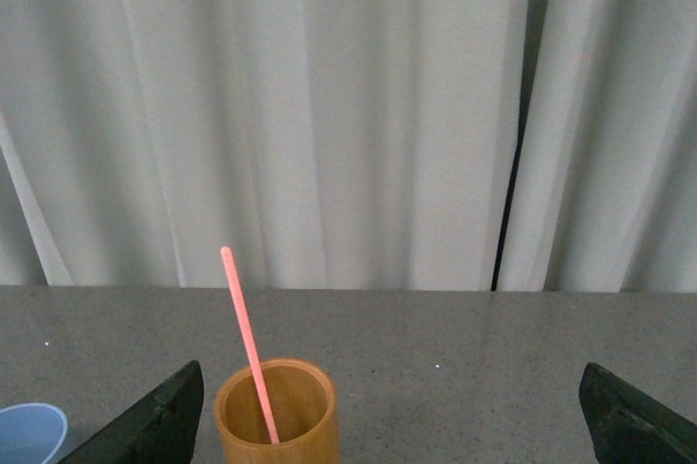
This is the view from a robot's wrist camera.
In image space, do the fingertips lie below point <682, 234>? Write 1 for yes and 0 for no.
1

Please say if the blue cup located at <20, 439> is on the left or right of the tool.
left

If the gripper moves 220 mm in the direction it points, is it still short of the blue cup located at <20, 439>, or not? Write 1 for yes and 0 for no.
0

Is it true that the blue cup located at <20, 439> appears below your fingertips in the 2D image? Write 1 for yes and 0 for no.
1

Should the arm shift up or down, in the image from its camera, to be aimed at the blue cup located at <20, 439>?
down

